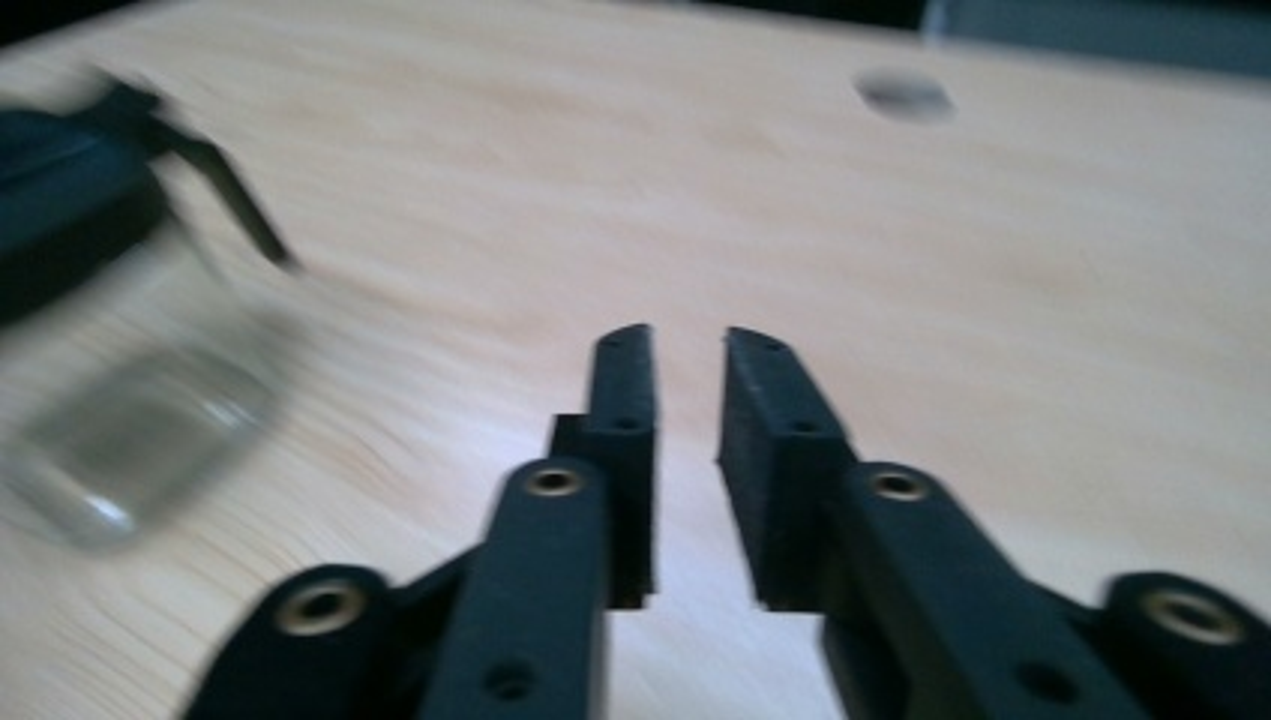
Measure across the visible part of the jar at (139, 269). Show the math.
Actual size: about 12.2 cm
Edges: (139, 91), (139, 526)
Apparent size = 526 - 91 = 435 px
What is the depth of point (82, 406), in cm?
21.7
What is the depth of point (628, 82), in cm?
38.1
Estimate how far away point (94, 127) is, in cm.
16.1
